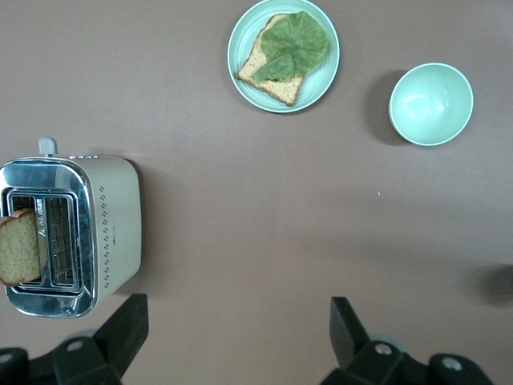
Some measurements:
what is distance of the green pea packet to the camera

Green pea packet not found.

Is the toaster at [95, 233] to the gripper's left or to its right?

Left.

